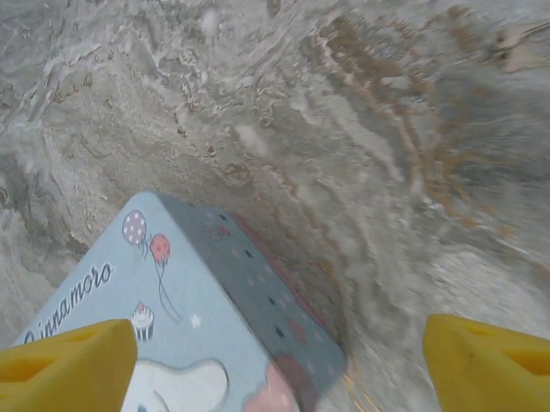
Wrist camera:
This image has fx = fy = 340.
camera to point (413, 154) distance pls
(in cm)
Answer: 18.4 centimetres
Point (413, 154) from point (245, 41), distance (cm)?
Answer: 14.7 centimetres
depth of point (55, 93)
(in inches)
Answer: 13.4 inches
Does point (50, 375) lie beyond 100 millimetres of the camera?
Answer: nope
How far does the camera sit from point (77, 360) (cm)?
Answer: 6.9 centimetres
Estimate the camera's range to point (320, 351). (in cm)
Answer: 16.3 centimetres
